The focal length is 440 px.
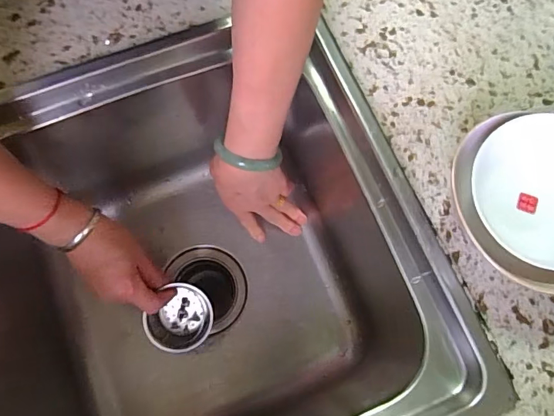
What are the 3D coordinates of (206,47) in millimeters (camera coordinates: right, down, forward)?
(-68, -155, 426)

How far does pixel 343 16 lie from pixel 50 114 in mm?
288

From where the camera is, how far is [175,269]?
0.572 metres

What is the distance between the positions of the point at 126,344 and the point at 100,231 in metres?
0.187

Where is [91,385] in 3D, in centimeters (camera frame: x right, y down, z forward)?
(-21.1, 20.2, 50.3)

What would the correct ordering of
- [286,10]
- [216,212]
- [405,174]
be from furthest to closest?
[216,212] > [405,174] > [286,10]

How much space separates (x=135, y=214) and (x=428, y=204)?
407 millimetres

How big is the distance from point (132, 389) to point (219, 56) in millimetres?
392

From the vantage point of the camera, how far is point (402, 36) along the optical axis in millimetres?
421

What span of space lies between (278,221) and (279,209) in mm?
20

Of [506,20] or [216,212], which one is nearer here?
[506,20]

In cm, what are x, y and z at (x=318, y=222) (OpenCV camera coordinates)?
(5.3, 1.8, 56.0)

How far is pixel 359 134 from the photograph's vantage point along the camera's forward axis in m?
0.394

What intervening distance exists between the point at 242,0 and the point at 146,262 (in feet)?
0.923

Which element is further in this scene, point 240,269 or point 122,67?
point 240,269

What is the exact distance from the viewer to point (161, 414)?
51.7 cm

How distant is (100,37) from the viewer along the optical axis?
0.414 m

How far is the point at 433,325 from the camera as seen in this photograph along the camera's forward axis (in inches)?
14.18

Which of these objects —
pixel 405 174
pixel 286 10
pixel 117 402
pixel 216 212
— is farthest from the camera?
pixel 216 212

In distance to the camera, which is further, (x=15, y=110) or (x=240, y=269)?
(x=240, y=269)

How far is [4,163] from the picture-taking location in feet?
1.150

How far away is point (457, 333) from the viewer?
353mm

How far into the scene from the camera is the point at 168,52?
41.9 cm
